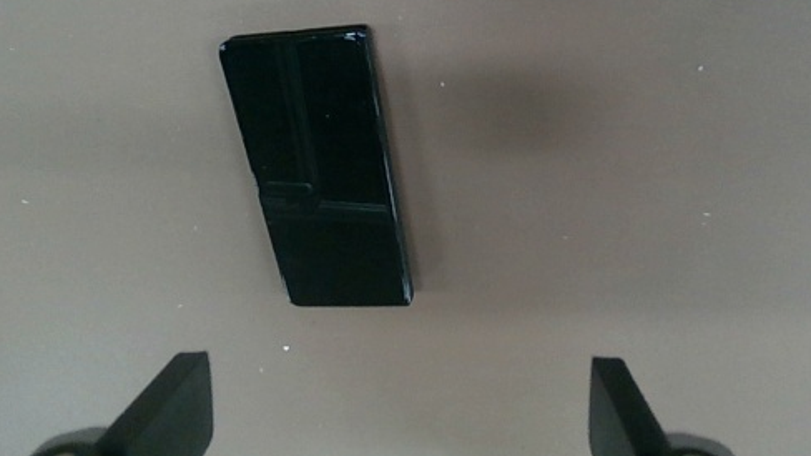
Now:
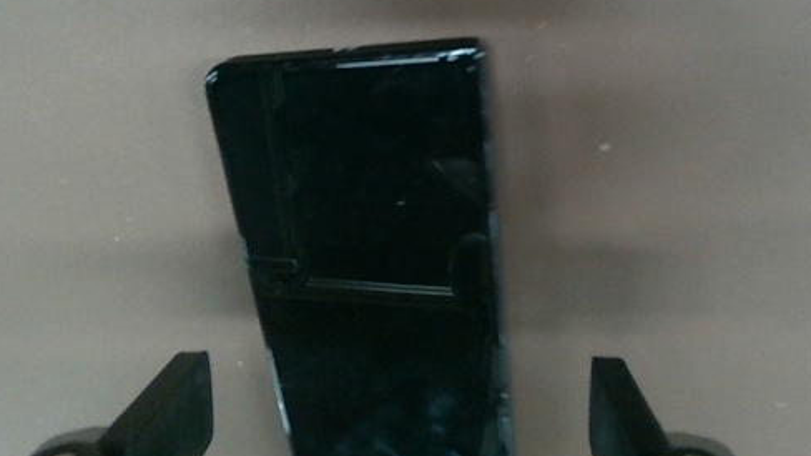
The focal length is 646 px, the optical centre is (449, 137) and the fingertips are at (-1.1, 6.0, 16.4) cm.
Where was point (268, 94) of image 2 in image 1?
[283, 58]
